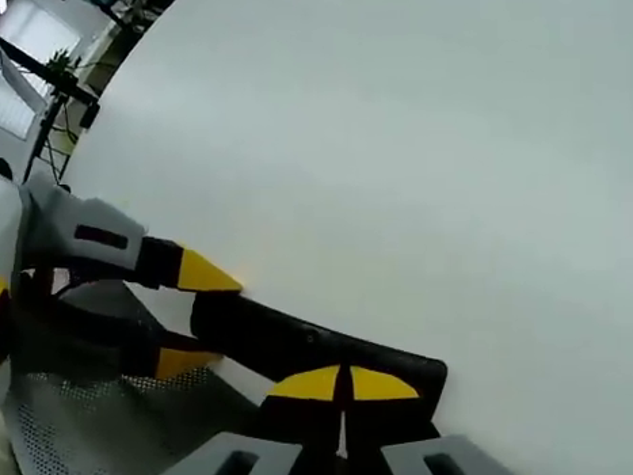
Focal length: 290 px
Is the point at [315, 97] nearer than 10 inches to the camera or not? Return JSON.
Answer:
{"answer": true}
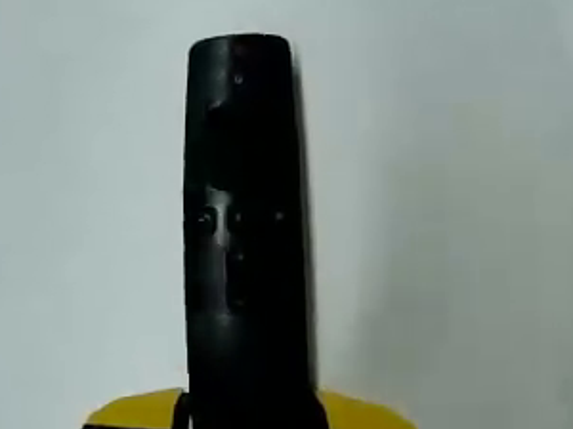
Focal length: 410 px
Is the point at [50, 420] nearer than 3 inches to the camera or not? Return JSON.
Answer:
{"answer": false}
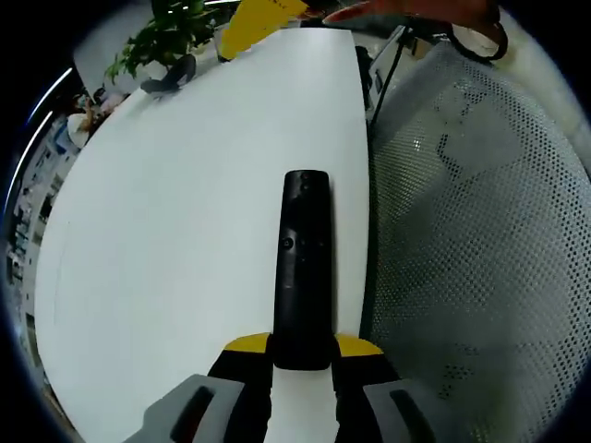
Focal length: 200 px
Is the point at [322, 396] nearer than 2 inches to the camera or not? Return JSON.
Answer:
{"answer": false}
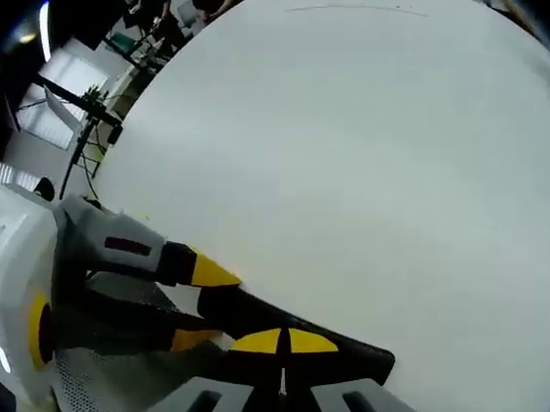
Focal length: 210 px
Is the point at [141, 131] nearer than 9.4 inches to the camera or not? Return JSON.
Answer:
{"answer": false}
